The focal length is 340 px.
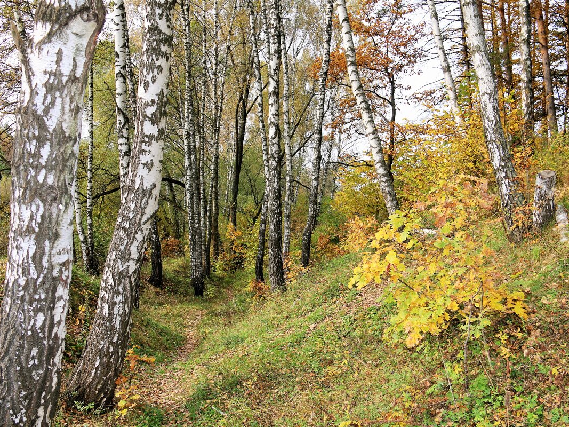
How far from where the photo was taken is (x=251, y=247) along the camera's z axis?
15607 millimetres

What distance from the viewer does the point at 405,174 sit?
1143 centimetres

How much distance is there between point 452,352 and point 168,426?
343cm

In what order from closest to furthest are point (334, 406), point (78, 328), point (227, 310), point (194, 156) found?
point (334, 406), point (78, 328), point (227, 310), point (194, 156)

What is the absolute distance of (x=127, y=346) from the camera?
4.27 metres

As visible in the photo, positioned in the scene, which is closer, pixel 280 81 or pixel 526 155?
pixel 526 155

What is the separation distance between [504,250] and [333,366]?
3074 millimetres

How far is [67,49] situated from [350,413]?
13.4 feet

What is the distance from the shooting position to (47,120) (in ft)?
7.95

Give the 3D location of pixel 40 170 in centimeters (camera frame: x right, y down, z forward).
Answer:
(-174, -31, 241)

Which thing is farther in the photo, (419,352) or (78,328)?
(78,328)

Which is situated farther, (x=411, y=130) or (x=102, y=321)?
(x=411, y=130)

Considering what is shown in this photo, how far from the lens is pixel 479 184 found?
3.15m

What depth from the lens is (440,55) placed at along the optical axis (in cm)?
1017

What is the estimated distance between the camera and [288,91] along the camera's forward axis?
13.4 metres

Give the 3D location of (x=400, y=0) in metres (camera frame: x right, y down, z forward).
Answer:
(4.45, -8.18, 13.11)

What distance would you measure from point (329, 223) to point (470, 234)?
1215 cm

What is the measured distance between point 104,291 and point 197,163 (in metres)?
9.90

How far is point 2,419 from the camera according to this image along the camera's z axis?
2.35 meters

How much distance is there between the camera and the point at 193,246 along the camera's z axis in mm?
12102

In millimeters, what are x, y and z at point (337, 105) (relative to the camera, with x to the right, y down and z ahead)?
(2497, -5113, 16112)

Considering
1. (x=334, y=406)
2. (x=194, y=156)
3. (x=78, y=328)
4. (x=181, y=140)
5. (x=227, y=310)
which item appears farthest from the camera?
(x=181, y=140)

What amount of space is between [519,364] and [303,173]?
91.9 feet
